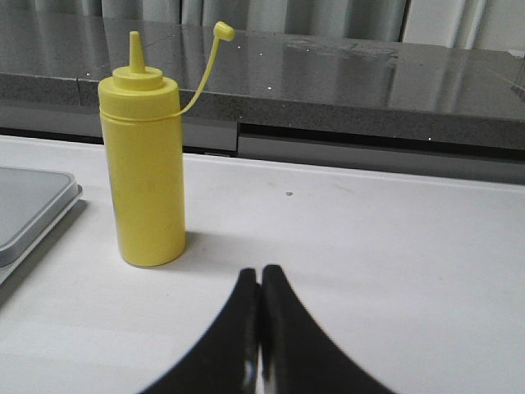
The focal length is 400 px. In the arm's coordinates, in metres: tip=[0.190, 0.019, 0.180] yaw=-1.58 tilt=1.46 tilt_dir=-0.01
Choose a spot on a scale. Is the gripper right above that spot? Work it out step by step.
Scale: at (37, 197)
Going straight down, the gripper lands: below the image
Gap right in the image ≈ -0.217 m
Gap up in the image ≈ 0.260 m
Image right, in the arm's axes = (cos(yaw), sin(yaw)) = (cos(-1.58), sin(-1.58)) = (-0.009, -1.000)
Image up, in the arm's axes = (-sin(yaw), cos(yaw)) = (1.000, -0.009)
Move = gap right · image right + gap up · image up = -0.217 · (-0.009, -1.000) + 0.260 · (1.000, -0.009) = (0.262, 0.215) m
Goal = tip + move = (0.190, 0.019) + (0.262, 0.215) = (0.452, 0.234) m
Distance to move = √(0.262² + 0.215²) = 0.339 m
Lined up (within 0.02 m)? 0.339 ≥ 0.02, so no
